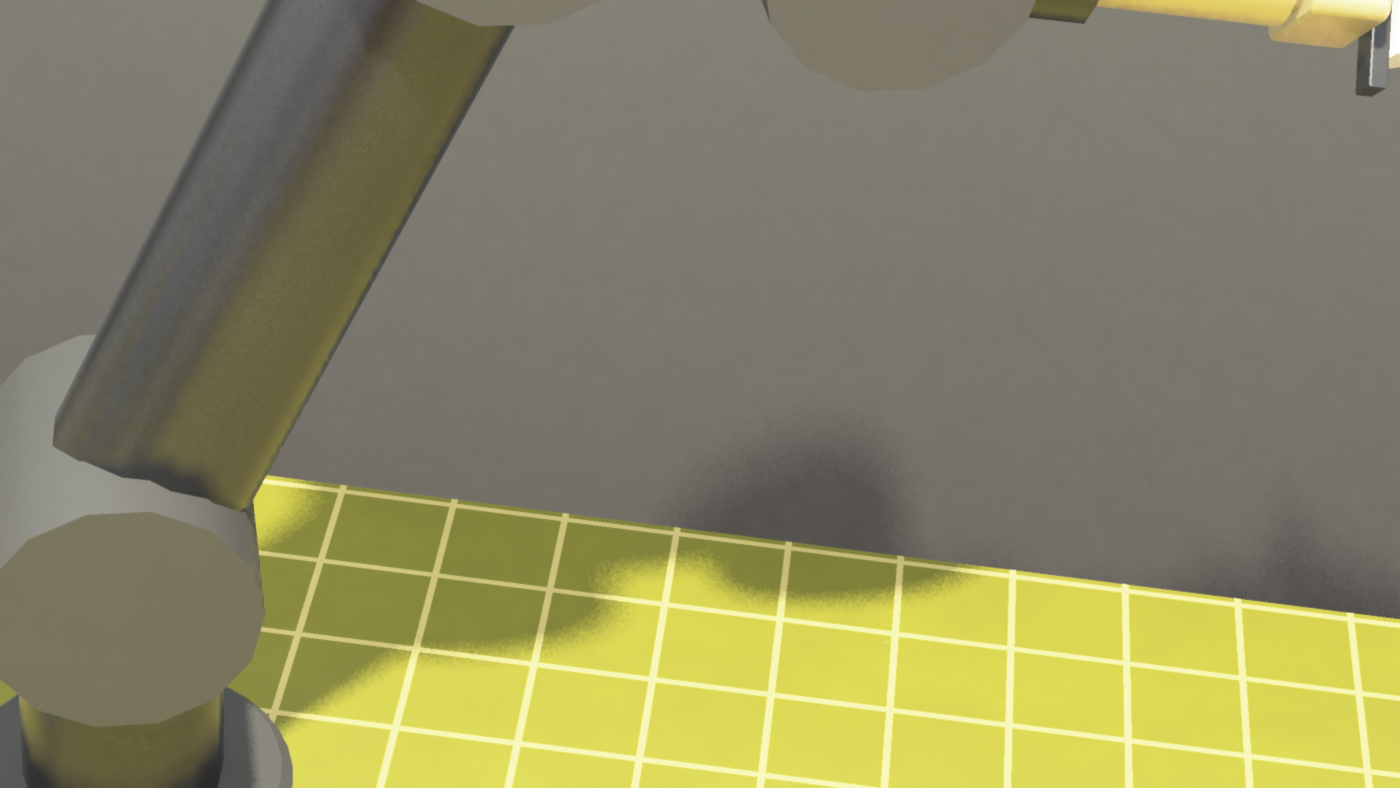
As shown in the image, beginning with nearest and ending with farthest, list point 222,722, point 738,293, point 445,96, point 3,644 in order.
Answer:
point 445,96 < point 3,644 < point 222,722 < point 738,293

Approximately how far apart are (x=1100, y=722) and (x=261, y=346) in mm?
405

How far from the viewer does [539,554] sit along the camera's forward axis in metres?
1.28

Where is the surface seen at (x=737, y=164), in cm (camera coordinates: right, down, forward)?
(1.6, -10.1, 141.5)

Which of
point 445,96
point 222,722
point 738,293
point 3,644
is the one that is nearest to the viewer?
point 445,96

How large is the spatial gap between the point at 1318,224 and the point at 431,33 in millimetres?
594

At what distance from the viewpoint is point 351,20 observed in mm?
922

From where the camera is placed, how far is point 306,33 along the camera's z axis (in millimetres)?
930

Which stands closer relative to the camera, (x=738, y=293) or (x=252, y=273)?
(x=252, y=273)

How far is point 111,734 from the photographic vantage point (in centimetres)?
105.7

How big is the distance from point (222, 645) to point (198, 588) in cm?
2.5

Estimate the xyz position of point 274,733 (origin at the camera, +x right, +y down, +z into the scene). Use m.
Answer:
(-0.149, 0.119, 1.132)

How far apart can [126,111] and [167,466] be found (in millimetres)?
465

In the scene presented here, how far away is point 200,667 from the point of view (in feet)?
3.37

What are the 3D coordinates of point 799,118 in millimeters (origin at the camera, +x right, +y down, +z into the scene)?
(43, -119, 1399)

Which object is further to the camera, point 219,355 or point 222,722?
point 222,722

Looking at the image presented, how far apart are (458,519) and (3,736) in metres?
0.24

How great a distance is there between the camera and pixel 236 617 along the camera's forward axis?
1.02 metres

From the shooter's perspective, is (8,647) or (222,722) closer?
(8,647)

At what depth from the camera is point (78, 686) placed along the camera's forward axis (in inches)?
40.32

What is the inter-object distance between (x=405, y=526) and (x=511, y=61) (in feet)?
0.75

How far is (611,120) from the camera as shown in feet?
4.62

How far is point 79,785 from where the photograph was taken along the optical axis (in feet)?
3.52
